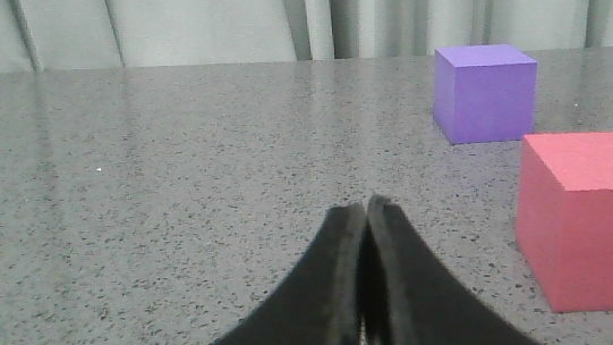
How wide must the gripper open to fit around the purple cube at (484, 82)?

0.08 m.

